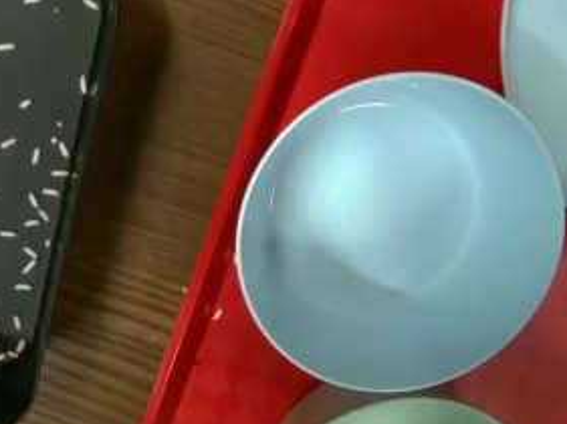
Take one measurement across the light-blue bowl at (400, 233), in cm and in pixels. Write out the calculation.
True span ≈ 12.1 cm
Opposite edges: (280, 351), (519, 113)
Span in the image = √((519 - 280)² + (351 - 113)²) = 337 px
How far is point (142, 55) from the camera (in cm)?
25.2
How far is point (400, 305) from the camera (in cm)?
28.5
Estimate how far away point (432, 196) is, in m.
0.277
